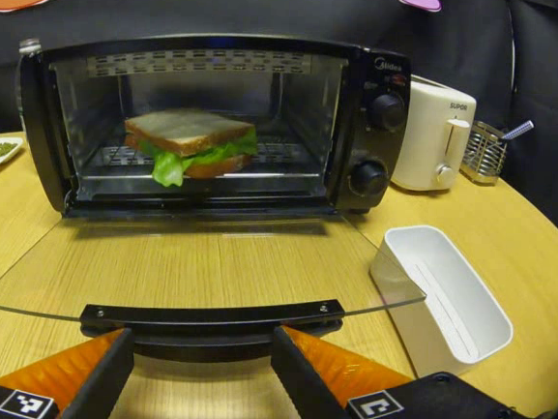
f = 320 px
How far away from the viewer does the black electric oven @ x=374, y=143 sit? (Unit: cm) Approximately 26 cm
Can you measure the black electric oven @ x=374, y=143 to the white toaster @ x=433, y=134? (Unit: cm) Approximately 14 cm
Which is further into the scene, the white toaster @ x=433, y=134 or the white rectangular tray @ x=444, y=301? The white toaster
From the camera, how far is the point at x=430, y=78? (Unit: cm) Approximately 67 cm
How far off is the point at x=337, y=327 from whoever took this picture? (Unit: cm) Approximately 16 cm
